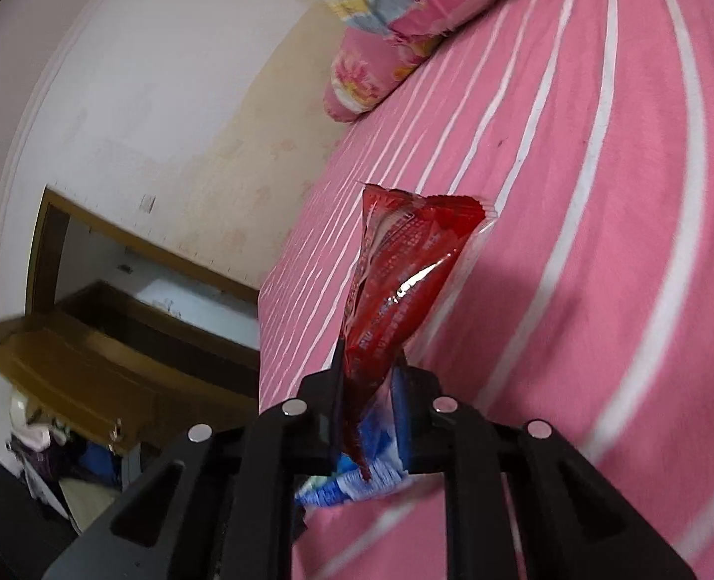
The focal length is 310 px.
How far away does the bed at 616,204 sit from the point where this was shot? Answer in cm. A rough figure will do. Leave out the unit.
10
What is the direct line distance between the bed at 616,204 and the spot at 624,268? Answer in cm. A rough figure will do. Leave out the unit.
4
What's the depth to the red snack wrapper at 402,273? Answer in cm. A rough figure will do. Leave out the unit.
9
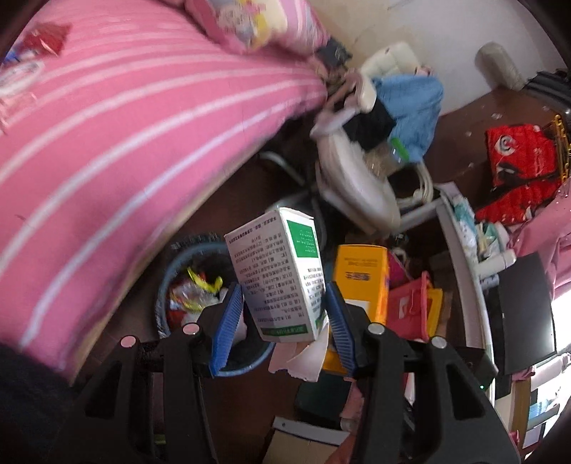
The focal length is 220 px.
How far away does the white-green box at 280,278 sit from the point where this was shot? Answer in cm. A rough figure will do. Leave out the unit.
10
What is the direct line distance between the bed at 118,117 and the blue bin at 171,264? Answer in cm. A rough figure will do. Leave out the unit.
26
What's the depth to the bed at 118,117? Answer in cm. A rough figure will do. Leave out the unit.
17
